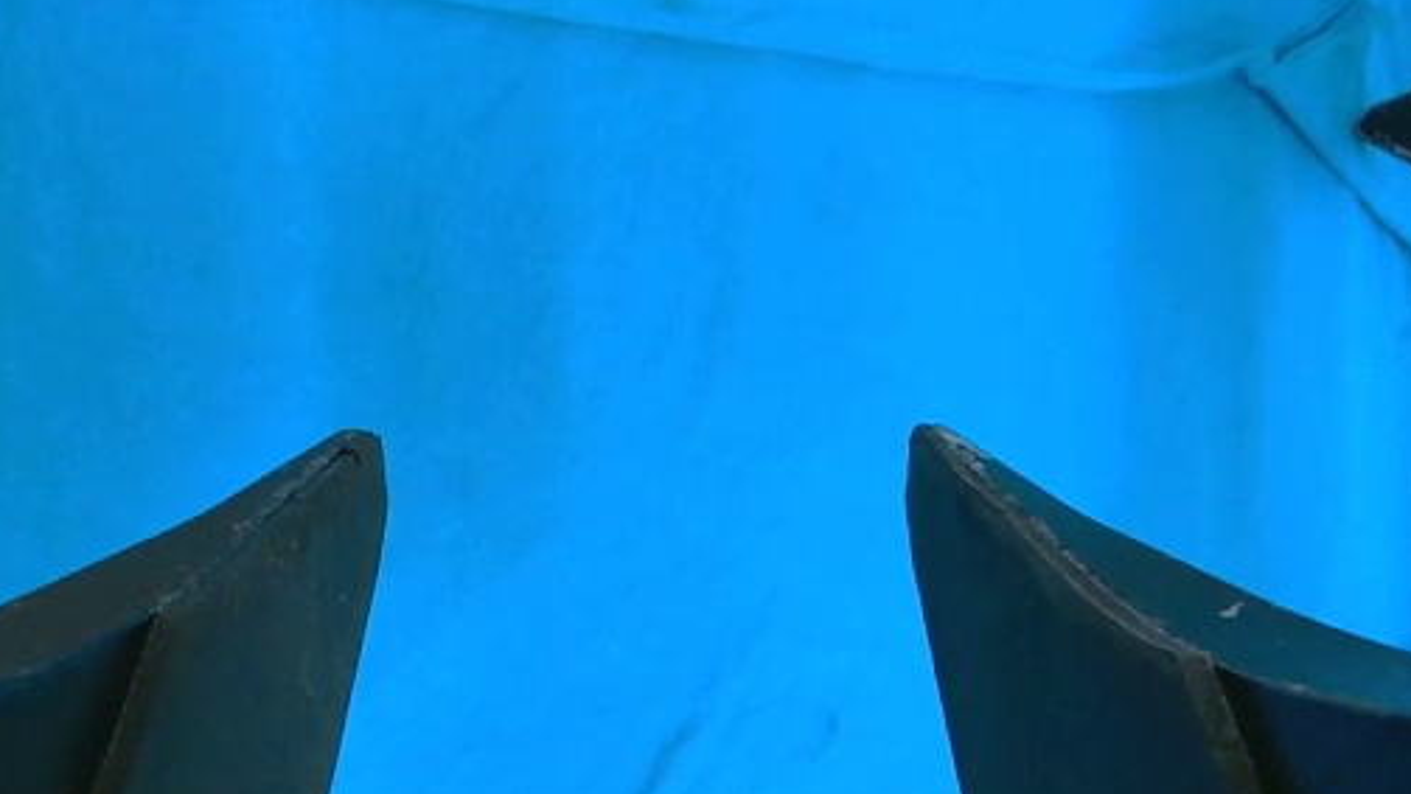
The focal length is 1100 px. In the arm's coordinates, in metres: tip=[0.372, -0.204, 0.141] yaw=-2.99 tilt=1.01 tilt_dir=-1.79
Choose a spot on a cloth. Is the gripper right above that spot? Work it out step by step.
Cloth: pixel (635, 77)
Going straight down, the gripper lands at: (387, 416)
Offset right in the image ≈ 0.063 m
Offset up in the image ≈ 0.087 m
Image right, in the arm's axes = (cos(yaw), sin(yaw)) = (cos(-2.99), sin(-2.99)) = (-0.989, -0.151)
Image up, in the arm's axes = (-sin(yaw), cos(yaw)) = (0.151, -0.989)
Move = offset right · image right + offset up · image up = 0.063 · (-0.989, -0.151) + 0.087 · (0.151, -0.989) = (-0.049, -0.096) m
New position = tip + move = (0.372, -0.204) + (-0.049, -0.096) = (0.323, -0.300) m
Distance to move = √((-0.049)² + (-0.096)²) = 0.108 m
Lined up (within 0.02 m)? 0.108 ≥ 0.02, so no
